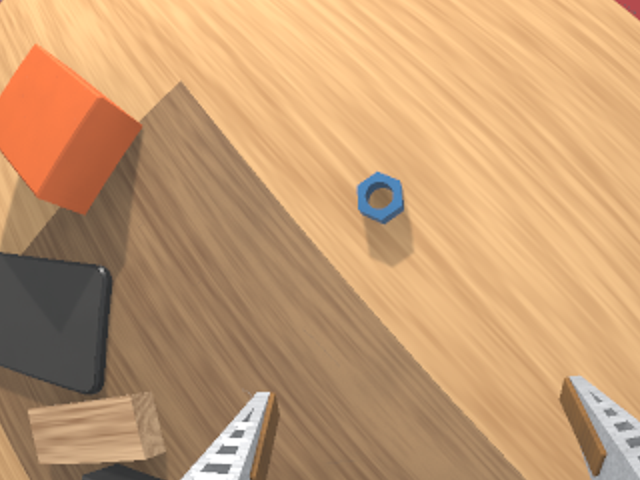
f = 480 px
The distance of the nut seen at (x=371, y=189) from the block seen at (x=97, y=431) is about 7 inches.
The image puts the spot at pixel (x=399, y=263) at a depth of 8 inches.
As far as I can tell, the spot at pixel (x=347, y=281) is 9 inches from the camera.
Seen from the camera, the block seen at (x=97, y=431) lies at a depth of 8 inches.
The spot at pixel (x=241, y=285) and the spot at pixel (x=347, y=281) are 2 inches apart.
